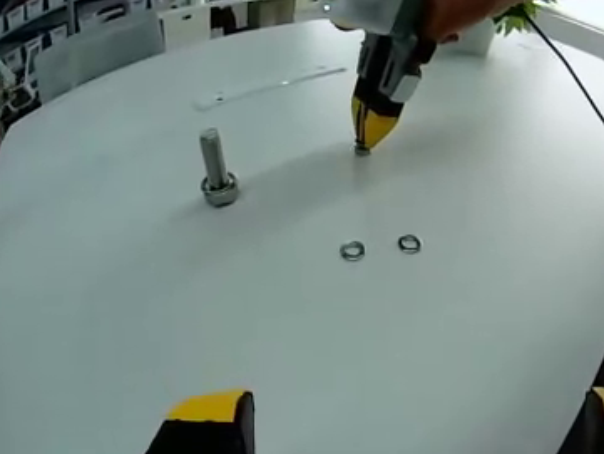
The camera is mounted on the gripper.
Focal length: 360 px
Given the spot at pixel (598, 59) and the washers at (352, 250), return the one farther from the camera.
the spot at pixel (598, 59)

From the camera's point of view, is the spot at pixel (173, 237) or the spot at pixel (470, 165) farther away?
the spot at pixel (470, 165)

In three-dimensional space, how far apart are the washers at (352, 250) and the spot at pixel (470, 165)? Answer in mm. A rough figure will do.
191mm

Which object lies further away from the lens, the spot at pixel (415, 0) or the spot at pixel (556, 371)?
the spot at pixel (415, 0)

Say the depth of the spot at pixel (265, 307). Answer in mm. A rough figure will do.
233mm

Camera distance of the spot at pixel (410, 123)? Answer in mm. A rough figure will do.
439mm

